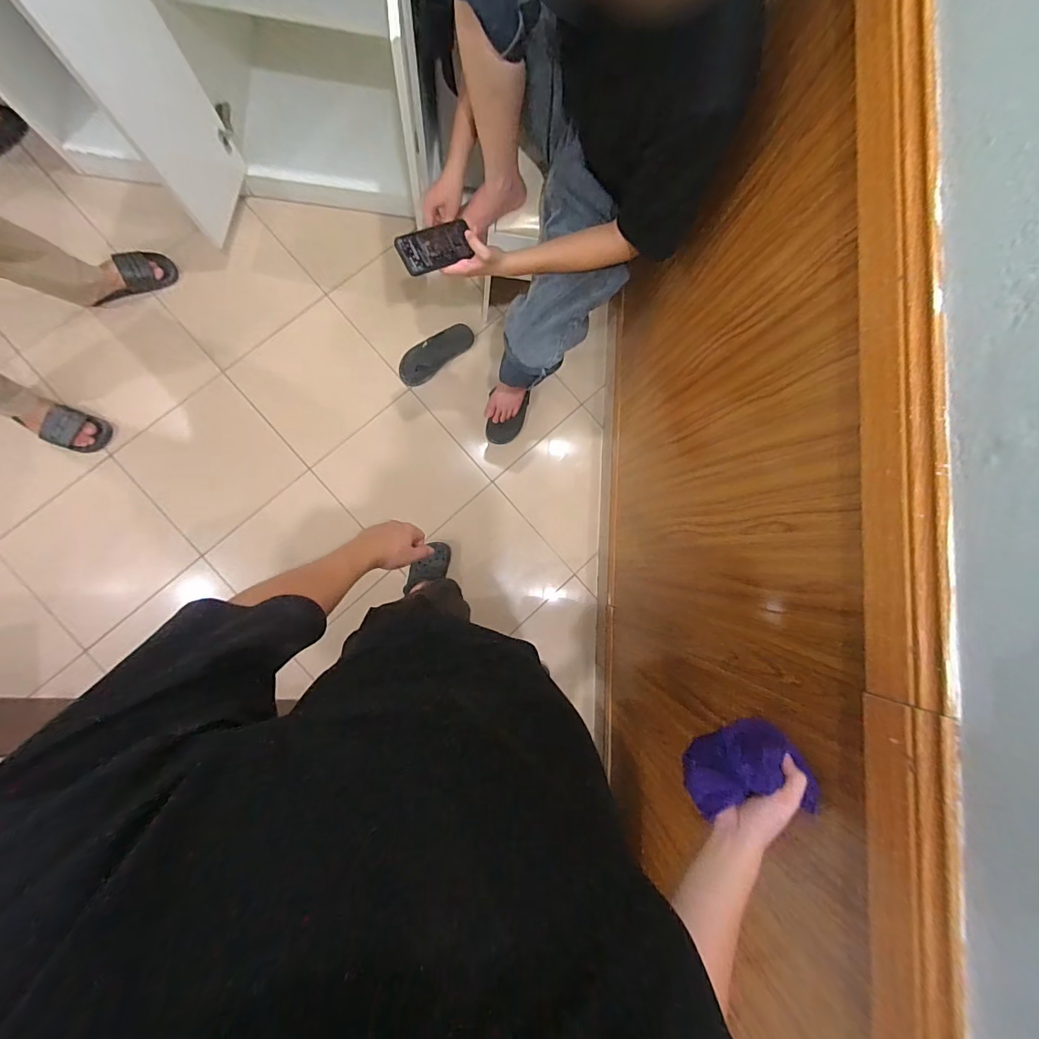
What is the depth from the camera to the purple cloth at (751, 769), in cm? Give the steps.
Opposite edges: (683, 781), (817, 782)
Physical span across the view ≈ 15.5 cm
Apparent span = √((817 - 683)² + (782 - 781)²) = 134 px
Focal length ≈ 450 px
Distance = focal length × physical span / apparent span = 450 × 15.5 / 134 = 52.1 cm
